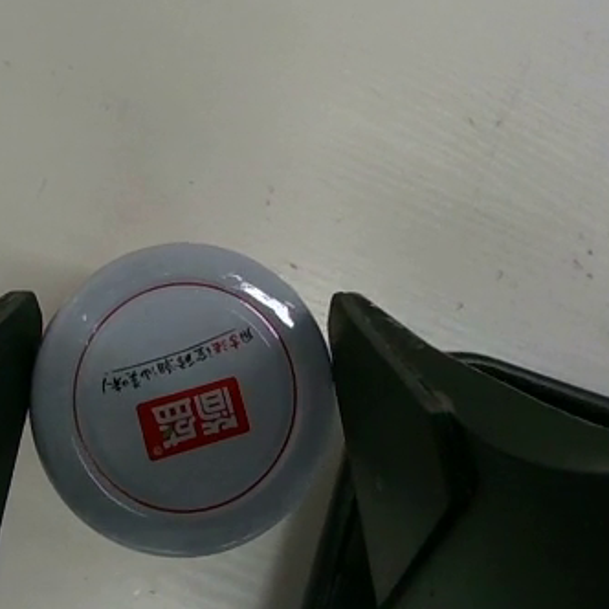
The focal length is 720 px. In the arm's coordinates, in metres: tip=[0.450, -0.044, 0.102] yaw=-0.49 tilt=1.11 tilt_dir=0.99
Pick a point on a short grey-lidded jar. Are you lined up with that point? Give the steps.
Short grey-lidded jar: pixel (184, 404)
Where the gripper would land if it went straight down: (182, 310)
Offset right in the picture ≈ -0.001 m
Offset up in the picture ≈ -0.019 m
Picture right, in the arm's axes = (cos(yaw), sin(yaw)) = (cos(-0.49), sin(-0.49)) = (0.882, -0.471)
Picture up, in the arm's axes = (-sin(yaw), cos(yaw)) = (0.471, 0.882)
Move = offset right × picture right + offset up × picture up = -0.001 × (0.882, -0.471) + (-0.019) × (0.471, 0.882) = (-0.010, -0.016) m
New position = tip + move = (0.450, -0.044) + (-0.010, -0.016) = (0.440, -0.060) m
Distance to move = √((-0.010)² + (-0.016)²) = 0.019 m
Lined up (within 0.02 m)? 0.019 < 0.02, so yes
